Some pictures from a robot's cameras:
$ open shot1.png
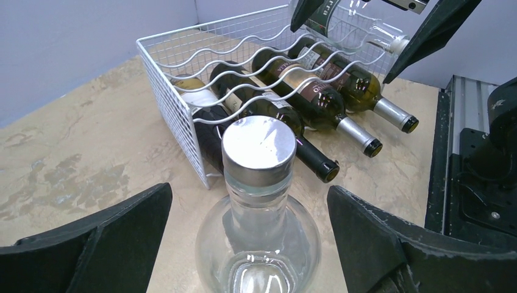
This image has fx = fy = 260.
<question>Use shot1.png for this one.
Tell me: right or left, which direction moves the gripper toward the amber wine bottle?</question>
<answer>right</answer>
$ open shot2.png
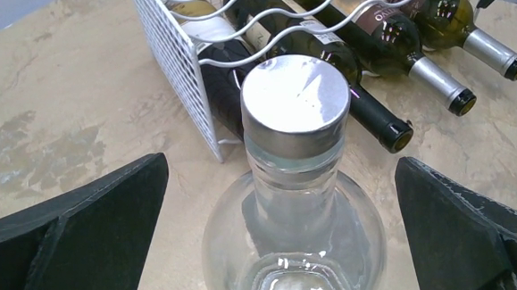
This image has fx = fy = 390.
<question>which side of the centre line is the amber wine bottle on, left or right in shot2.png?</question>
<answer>right</answer>
